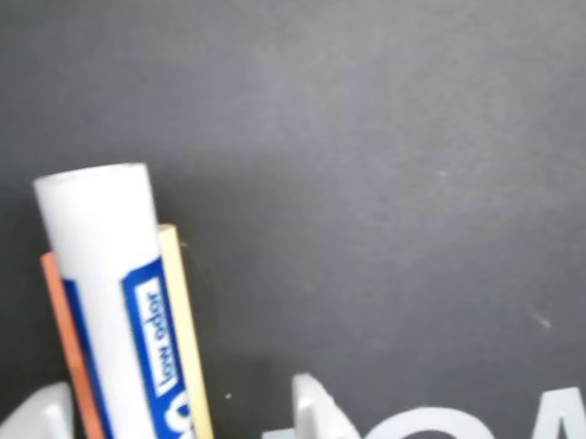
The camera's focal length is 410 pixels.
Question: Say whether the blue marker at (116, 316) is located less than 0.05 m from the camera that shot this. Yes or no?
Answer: No

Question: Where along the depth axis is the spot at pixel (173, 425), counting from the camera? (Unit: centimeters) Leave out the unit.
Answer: 7.7

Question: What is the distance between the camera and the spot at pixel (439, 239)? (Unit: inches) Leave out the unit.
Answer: 3.7

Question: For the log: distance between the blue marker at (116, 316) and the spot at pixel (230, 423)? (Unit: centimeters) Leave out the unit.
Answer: 5.2

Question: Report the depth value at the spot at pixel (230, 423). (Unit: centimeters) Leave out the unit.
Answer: 10.4

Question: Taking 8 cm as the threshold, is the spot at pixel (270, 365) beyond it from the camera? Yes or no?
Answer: Yes

